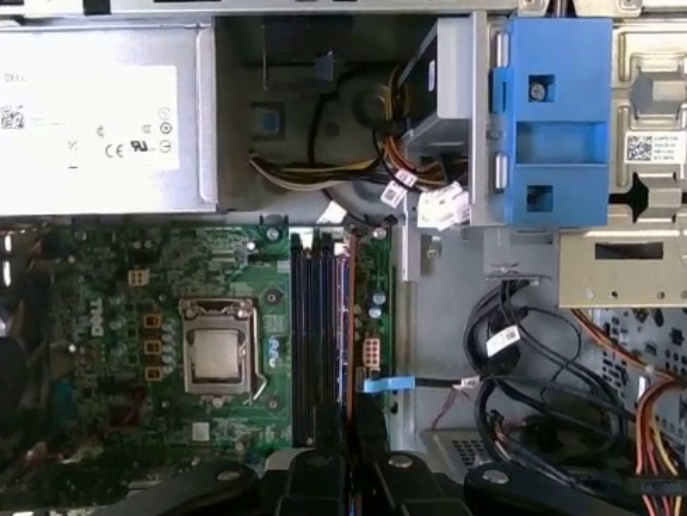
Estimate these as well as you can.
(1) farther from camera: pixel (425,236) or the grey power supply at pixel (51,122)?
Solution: pixel (425,236)
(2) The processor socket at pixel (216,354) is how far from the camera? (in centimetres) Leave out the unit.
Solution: 37.4
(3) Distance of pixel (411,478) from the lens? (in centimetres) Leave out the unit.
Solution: 10.9
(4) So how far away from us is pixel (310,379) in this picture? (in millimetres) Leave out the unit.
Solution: 378
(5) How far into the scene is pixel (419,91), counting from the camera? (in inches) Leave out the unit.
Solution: 10.8
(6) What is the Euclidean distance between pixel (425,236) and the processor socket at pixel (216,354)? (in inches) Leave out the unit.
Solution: 6.6
